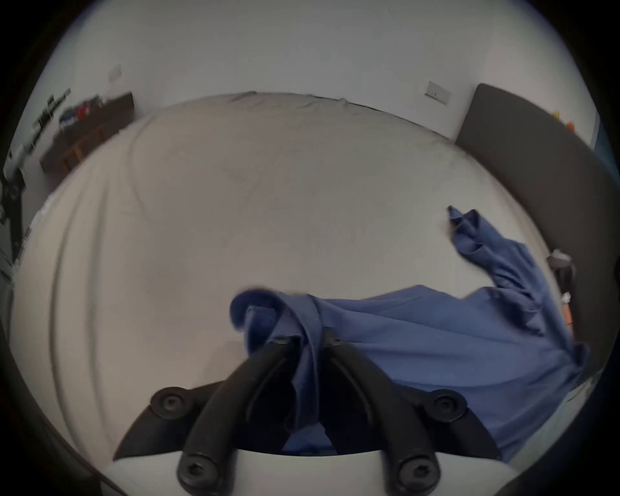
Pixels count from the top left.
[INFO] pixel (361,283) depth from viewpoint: 5.8 inches.
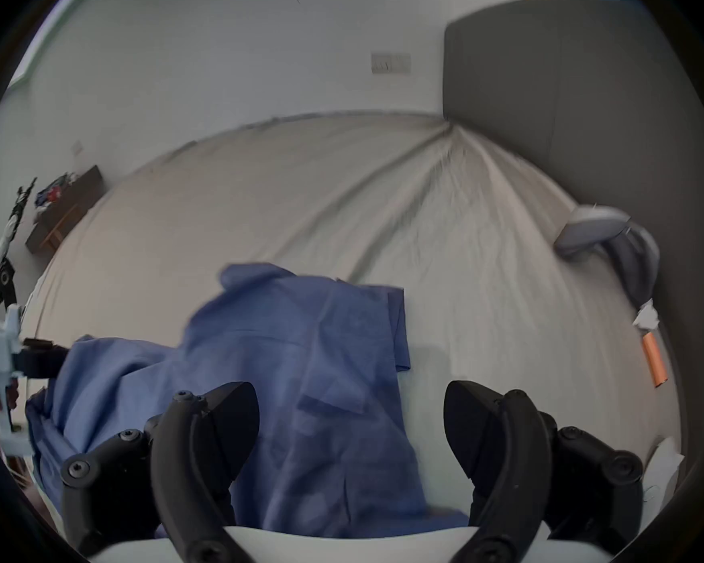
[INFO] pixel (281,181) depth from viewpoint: 14.1 inches.
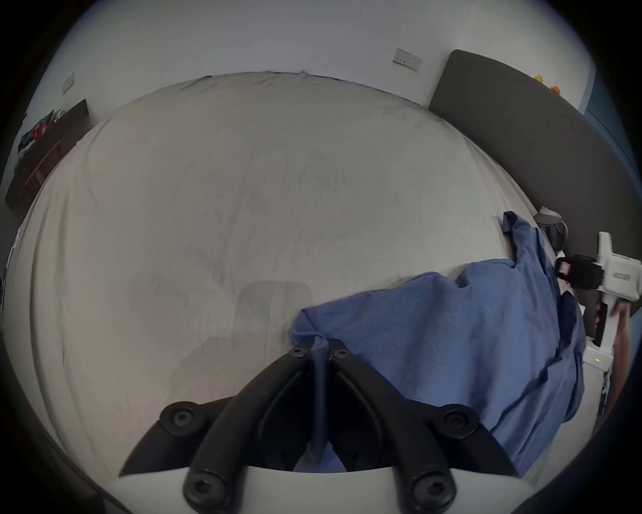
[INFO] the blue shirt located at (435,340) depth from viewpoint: 4.3 inches.
